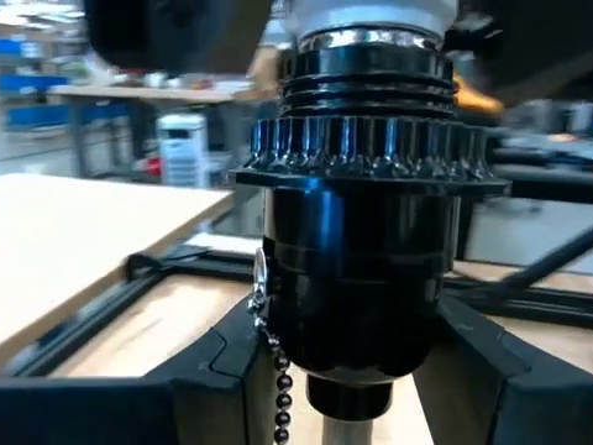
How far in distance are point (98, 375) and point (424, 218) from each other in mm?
468

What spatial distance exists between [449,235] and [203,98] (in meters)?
2.460

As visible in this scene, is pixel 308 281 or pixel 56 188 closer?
pixel 308 281

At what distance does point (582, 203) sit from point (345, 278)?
0.930 m

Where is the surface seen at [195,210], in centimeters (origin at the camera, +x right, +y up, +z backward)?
(-24.2, 2.8, -97.5)

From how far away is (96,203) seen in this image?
1007mm

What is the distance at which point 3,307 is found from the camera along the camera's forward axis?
554 mm

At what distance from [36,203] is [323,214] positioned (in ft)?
3.688

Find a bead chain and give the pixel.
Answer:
[282, 383]

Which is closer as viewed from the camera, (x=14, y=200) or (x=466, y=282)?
(x=466, y=282)

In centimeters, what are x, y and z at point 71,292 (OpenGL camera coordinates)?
(-33.3, -10.3, -59.7)

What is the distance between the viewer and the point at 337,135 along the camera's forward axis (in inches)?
2.84

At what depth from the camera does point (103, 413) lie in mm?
36

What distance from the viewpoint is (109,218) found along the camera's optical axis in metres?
0.910

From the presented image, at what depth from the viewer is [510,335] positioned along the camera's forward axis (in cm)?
6.9

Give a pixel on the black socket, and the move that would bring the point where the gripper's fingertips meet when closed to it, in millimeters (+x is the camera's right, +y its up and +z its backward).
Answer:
(358, 258), offset (-2, 13, 35)

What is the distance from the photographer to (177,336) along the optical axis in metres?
0.510

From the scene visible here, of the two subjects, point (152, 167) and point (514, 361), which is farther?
point (152, 167)

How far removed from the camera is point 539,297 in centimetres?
57.0
